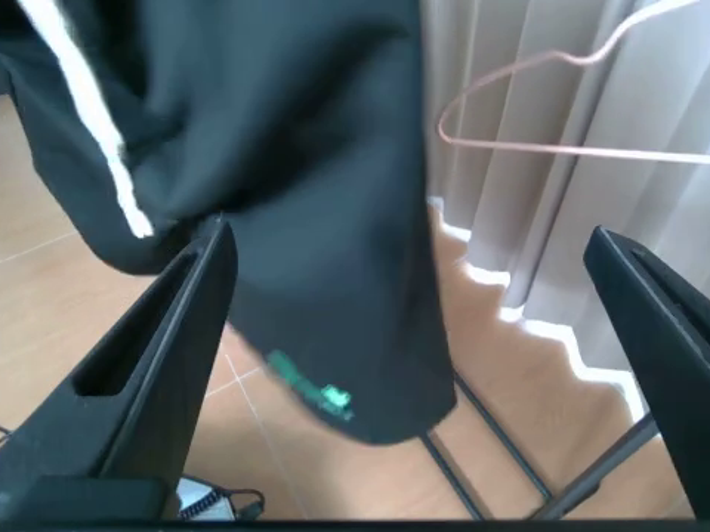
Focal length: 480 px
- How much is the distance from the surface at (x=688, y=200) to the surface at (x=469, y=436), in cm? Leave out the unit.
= 74
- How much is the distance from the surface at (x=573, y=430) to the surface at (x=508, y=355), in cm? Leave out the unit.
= 26
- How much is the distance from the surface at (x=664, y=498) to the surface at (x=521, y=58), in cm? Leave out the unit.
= 107
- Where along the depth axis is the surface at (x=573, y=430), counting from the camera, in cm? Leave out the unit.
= 120
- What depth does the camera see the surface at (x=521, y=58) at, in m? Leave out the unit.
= 1.00
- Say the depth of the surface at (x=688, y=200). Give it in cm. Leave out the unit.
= 81
